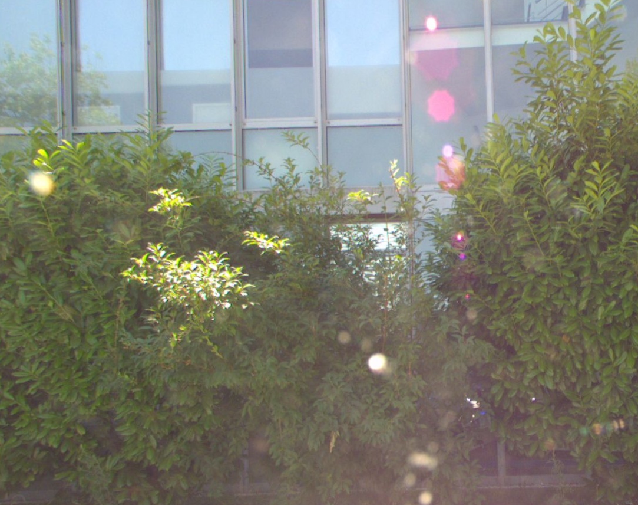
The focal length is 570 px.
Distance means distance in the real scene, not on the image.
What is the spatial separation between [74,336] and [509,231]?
121 inches

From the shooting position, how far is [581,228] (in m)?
3.58

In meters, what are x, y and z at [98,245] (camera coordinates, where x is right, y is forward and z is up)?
(-1.53, 4.81, 0.01)

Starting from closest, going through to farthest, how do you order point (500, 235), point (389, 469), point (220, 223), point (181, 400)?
point (500, 235)
point (389, 469)
point (181, 400)
point (220, 223)

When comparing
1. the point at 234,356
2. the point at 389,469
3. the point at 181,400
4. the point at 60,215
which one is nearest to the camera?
the point at 234,356

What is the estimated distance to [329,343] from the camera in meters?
4.10

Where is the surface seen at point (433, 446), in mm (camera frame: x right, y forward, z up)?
(769, 3737, -1293)

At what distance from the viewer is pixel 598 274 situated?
344 cm

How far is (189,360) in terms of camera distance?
11.9 ft

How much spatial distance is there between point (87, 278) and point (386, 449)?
8.17 ft

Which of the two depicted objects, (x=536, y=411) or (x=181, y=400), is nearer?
(x=536, y=411)

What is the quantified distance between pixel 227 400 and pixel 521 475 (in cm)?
455

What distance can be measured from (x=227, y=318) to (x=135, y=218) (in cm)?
144

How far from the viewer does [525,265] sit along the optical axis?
12.0 feet

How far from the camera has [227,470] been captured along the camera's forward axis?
4.14 m

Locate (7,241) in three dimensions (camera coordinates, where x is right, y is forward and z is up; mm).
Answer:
(-2014, 4643, 24)

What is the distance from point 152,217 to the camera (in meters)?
4.72

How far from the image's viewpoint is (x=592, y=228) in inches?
134

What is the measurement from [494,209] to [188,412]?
2.69 meters

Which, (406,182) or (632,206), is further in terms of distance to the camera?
(632,206)

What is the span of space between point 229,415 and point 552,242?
271cm

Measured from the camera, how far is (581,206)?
3.42 metres

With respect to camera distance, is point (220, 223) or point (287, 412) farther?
point (220, 223)
